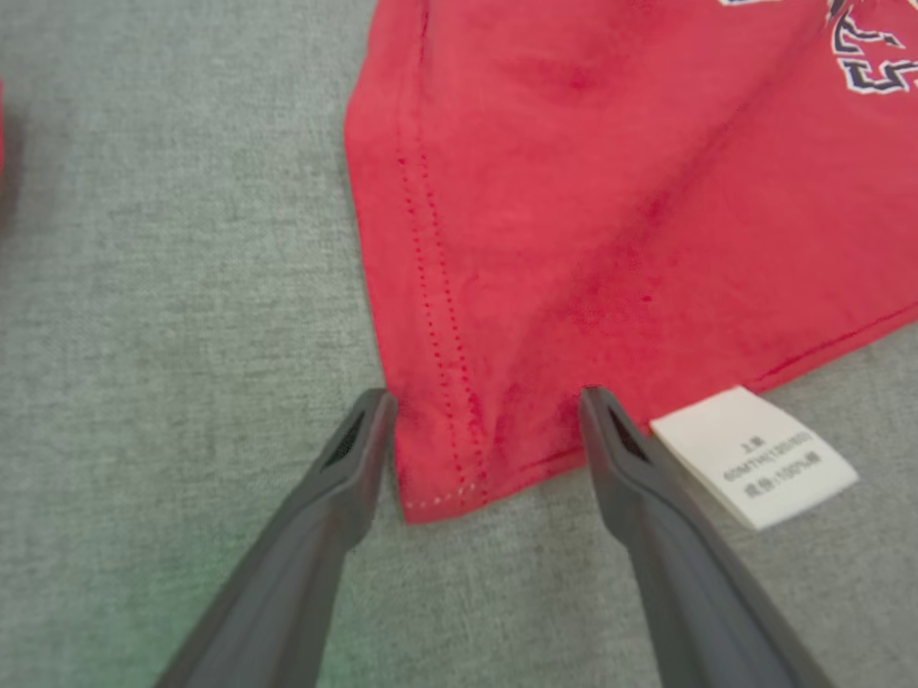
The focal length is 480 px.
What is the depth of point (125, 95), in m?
0.111
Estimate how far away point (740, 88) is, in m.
0.139
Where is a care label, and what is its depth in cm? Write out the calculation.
Position in the image: (753, 460)
Endpoints: (701, 401), (810, 507)
Apparent size = sqrt((810 - 701)^2 + (507 - 401)^2) = 152 px
Real size ≈ 2.9 cm
Depth = focal length * real size / apparent size = 480 * 2.9 / 152 = 9.2 cm
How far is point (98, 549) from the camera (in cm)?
7.7
